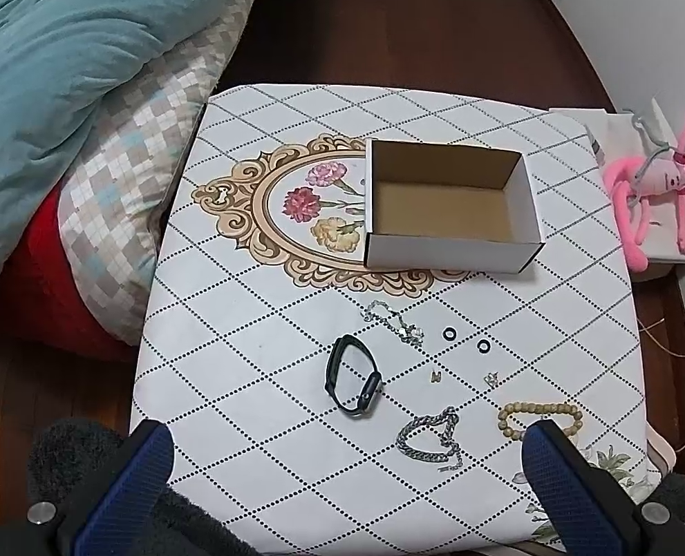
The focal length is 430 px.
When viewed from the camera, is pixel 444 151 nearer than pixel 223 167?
Yes

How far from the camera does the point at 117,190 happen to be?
0.47 meters

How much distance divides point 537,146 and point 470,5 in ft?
4.41

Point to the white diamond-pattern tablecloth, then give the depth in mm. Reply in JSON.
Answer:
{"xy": [273, 452], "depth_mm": 374}

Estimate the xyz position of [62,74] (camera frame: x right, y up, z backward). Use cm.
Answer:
(-33.4, 24.8, -38.3)

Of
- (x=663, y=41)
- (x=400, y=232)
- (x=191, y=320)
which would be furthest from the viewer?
(x=663, y=41)

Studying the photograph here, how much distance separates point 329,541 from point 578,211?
0.49 m

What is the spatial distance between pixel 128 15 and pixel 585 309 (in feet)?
2.27

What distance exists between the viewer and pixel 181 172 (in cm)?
54.4

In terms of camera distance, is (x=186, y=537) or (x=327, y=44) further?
(x=327, y=44)

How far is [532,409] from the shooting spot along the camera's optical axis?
38.5 cm

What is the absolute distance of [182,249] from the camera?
18.11 inches

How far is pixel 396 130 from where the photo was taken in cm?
53.5

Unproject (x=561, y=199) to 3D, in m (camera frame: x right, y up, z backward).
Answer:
(0.285, 0.105, -0.495)

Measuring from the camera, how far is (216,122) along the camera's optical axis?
0.54 m

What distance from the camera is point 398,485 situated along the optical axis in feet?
1.19

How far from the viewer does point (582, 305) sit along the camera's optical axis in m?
0.43

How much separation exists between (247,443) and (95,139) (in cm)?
43.4
